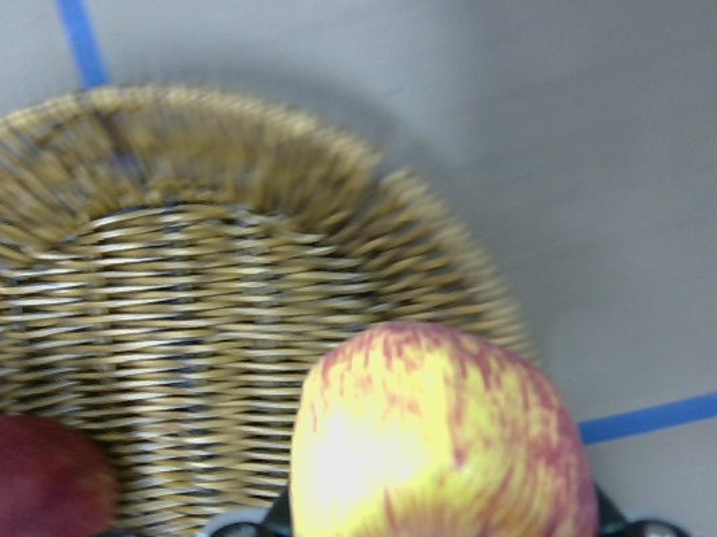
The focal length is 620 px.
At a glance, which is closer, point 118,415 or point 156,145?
point 156,145

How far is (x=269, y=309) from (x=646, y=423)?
156 mm

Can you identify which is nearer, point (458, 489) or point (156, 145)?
point (458, 489)

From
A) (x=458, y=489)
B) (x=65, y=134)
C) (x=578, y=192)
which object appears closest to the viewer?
(x=458, y=489)

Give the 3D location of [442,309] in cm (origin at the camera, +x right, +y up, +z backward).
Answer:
(3.1, -1.5, -22.6)

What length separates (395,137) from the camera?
233mm

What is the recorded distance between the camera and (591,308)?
0.239m

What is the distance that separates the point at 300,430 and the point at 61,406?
0.530 ft

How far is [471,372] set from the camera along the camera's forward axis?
122 millimetres

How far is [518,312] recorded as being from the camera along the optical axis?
240 mm

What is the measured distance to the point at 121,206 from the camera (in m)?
0.233

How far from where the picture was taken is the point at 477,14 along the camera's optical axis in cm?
22.5

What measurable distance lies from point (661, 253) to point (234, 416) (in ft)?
0.577

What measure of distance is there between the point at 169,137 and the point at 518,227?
0.131 m

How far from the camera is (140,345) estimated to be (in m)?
0.242

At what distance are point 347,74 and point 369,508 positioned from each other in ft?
0.551

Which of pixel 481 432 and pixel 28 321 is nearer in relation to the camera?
pixel 481 432

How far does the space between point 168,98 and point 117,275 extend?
0.238 feet

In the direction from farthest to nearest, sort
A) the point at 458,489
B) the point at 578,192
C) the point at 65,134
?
the point at 578,192
the point at 65,134
the point at 458,489

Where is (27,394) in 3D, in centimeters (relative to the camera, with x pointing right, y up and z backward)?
(-13.0, -4.9, -24.7)

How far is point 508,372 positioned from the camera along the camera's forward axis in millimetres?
126

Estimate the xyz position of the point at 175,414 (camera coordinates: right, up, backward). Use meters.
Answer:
(-0.072, -0.057, -0.245)

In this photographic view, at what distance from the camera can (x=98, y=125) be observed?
21.2 centimetres
